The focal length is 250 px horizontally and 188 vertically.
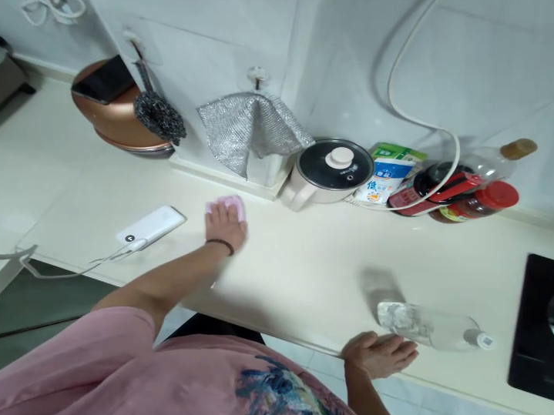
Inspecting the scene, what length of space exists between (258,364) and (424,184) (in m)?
0.532

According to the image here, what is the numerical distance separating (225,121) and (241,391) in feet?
1.268

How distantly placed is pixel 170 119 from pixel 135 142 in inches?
8.92

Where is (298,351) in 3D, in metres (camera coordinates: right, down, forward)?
(0.118, 1.038, 1.222)

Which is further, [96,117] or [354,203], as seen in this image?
[354,203]

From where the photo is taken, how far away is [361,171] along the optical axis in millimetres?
594

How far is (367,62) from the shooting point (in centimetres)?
43.0

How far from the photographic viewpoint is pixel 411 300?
1.906 ft

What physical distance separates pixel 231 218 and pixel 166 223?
15.0 cm

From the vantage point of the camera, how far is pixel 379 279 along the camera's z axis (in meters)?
0.583

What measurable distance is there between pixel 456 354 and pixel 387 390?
1.162 metres

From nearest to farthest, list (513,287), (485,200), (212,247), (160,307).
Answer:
(160,307), (212,247), (485,200), (513,287)

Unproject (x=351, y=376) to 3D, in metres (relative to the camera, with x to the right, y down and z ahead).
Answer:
(0.147, 0.436, 0.438)

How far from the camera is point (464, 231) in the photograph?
2.168 ft

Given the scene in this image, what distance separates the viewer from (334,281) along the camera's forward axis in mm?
580

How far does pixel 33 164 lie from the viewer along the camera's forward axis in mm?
612

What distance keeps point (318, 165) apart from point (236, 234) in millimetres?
282

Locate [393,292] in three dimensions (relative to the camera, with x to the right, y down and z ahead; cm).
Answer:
(27.7, 26.7, 57.0)

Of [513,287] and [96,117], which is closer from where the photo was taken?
[96,117]

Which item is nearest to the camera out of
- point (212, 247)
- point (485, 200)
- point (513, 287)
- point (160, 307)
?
point (160, 307)

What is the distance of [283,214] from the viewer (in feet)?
2.085

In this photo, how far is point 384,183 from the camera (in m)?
0.642
